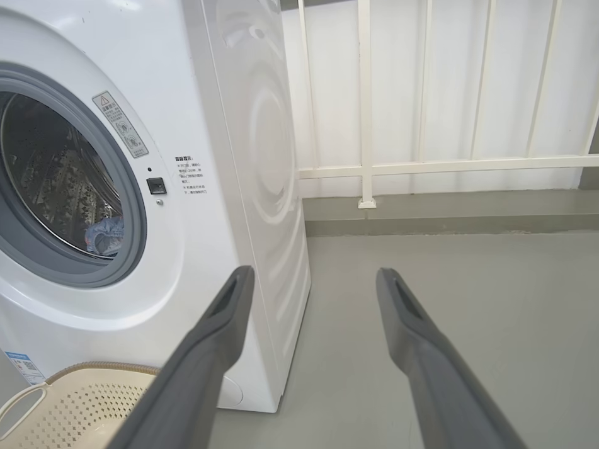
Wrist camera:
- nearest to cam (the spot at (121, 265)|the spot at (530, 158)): The spot at (121, 265).
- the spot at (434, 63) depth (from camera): 39.6 inches.
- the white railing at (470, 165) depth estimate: 42.8 inches.
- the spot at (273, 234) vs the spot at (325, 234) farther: The spot at (325, 234).
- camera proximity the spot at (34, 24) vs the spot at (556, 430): The spot at (34, 24).
